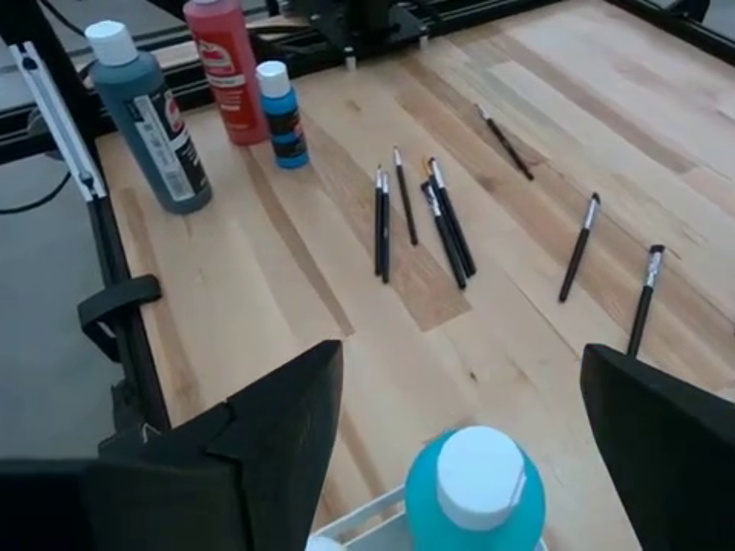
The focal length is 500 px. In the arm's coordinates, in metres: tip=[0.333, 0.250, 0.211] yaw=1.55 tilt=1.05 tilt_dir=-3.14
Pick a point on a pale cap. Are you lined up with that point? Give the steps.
Pale cap: pixel (473, 485)
Going straight down, the gripper lands at: (461, 458)
Error right in the image ≈ 0.003 m
Error up in the image ≈ -0.008 m
Image right, in the arm's axes = (cos(yaw), sin(yaw)) = (cos(1.55), sin(1.55)) = (0.021, 1.000)
Image up, in the arm's axes = (-sin(yaw), cos(yaw)) = (-1.000, 0.021)
Move = error right × image right + error up × image up = 0.003 × (0.021, 1.000) + (-0.008) × (-1.000, 0.021) = (0.008, 0.003) m
Goal = tip + move = (0.333, 0.250) + (0.008, 0.003) = (0.341, 0.253) m
Distance to move = √(0.008² + 0.003²) = 0.009 m
Lined up (within 0.02 m)? 0.009 < 0.02, so yes
